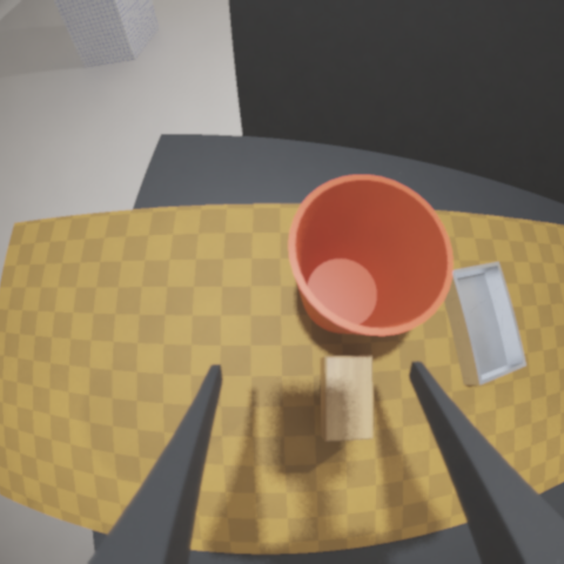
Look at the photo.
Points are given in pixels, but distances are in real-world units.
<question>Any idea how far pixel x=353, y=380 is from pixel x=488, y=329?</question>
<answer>about 124 millimeters</answer>
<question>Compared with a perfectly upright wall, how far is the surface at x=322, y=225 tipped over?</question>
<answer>about 8 degrees</answer>
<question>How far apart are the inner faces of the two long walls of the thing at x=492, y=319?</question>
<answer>about 42 millimeters</answer>
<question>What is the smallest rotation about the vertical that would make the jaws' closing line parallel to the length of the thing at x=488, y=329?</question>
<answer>about 80 degrees</answer>
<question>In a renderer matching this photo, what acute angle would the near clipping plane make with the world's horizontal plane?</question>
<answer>about 16 degrees</answer>
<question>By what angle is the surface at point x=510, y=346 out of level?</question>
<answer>about 89 degrees</answer>
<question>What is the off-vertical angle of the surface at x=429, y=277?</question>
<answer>about 8 degrees</answer>
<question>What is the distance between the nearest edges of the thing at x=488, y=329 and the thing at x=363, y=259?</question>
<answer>about 47 millimeters</answer>
